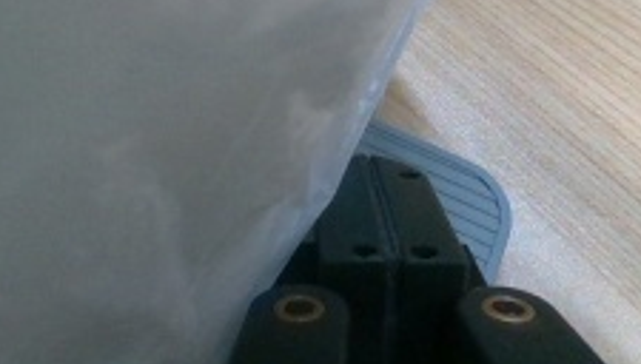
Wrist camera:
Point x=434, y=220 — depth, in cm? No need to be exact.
9 centimeters
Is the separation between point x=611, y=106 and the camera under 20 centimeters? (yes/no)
yes
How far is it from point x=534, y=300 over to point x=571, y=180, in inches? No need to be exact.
3 inches
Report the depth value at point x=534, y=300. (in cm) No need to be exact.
7 centimeters
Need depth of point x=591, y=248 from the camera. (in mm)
124 millimeters
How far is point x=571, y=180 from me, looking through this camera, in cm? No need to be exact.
13 centimeters
